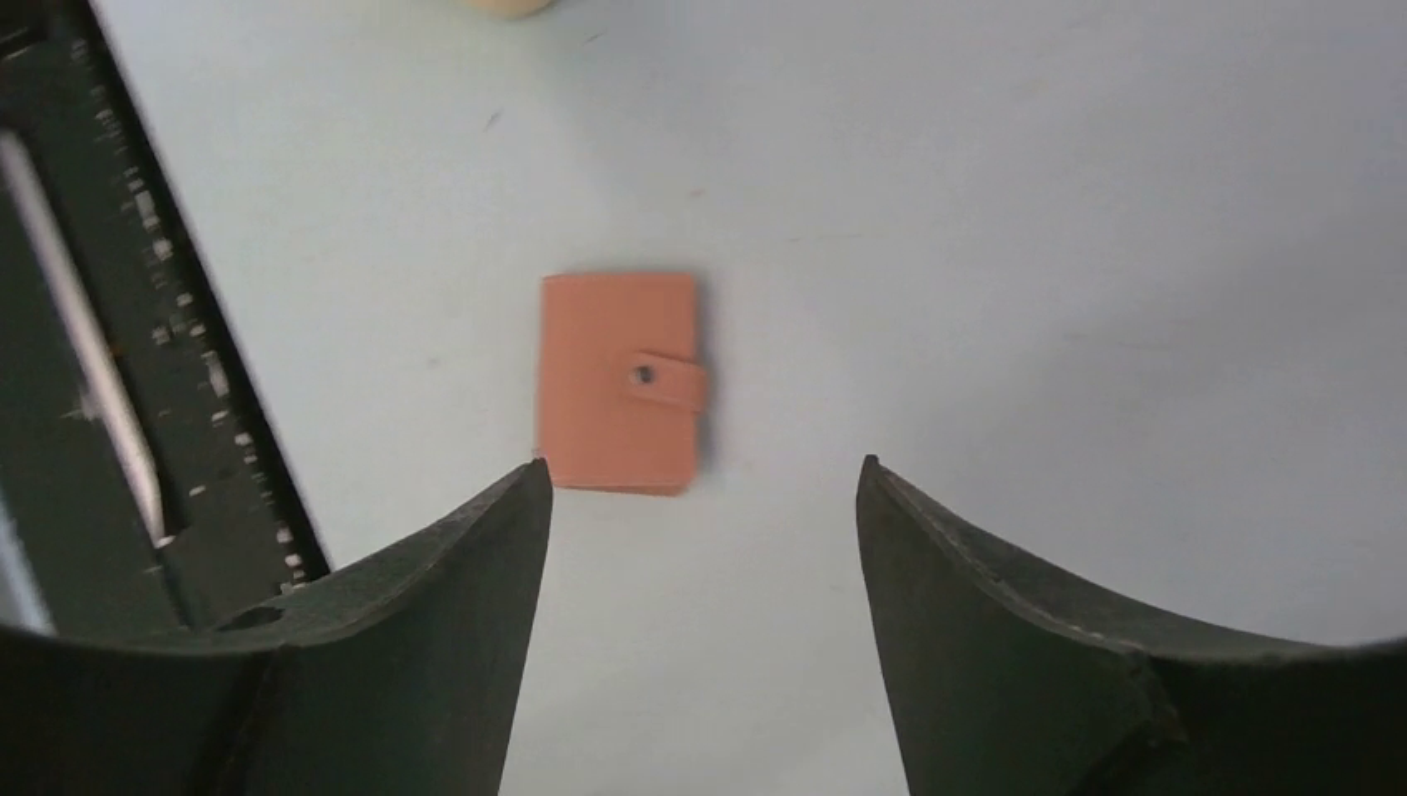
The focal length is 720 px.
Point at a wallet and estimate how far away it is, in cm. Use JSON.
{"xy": [623, 380], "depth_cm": 34.6}
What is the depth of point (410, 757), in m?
0.077
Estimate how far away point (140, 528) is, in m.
0.351
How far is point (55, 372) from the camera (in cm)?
35.8
